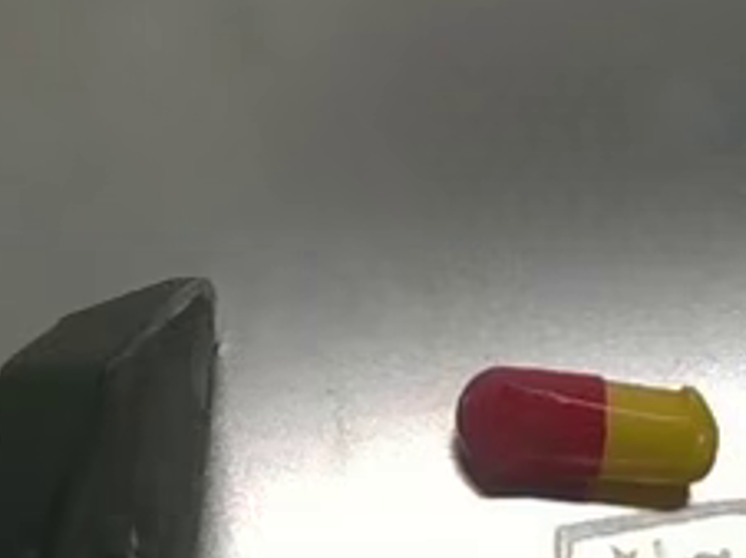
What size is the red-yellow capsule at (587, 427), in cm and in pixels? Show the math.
True span: about 1.9 cm
Edges: (457, 427), (714, 427)
Span in pixels = 714 - 457 = 257 px
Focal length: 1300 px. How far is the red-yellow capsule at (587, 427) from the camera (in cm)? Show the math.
Depth = focal length * true span / span in pixels = 1300 * 1.9 / 257 = 9.6 cm
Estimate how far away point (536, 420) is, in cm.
9.8
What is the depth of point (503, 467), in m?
0.10
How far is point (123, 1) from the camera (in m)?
0.13
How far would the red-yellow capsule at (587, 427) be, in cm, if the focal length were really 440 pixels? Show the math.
Depth = focal length * true span / span in pixels = 440 * 1.9 / 257 = 3.3 cm
